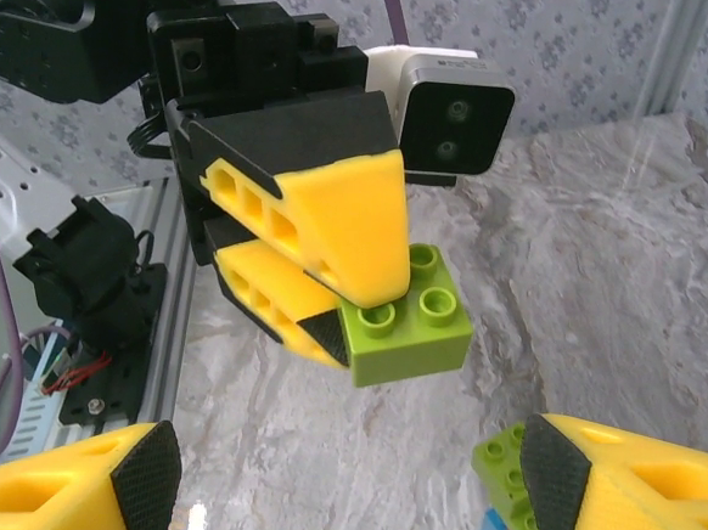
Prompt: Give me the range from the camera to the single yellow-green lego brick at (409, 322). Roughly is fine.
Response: 125 millimeters

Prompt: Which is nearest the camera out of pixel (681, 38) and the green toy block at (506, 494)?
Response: The green toy block at (506, 494)

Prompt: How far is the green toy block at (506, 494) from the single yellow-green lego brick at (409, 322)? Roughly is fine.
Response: 150 millimeters

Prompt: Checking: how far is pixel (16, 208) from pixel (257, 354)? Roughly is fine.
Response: 233 millimeters

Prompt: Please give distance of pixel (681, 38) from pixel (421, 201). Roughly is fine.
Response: 453 millimeters

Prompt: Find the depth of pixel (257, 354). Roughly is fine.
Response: 456 millimeters

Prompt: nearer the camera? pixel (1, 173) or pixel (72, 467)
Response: Pixel (72, 467)

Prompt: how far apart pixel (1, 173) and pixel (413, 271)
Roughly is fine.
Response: 363 millimeters

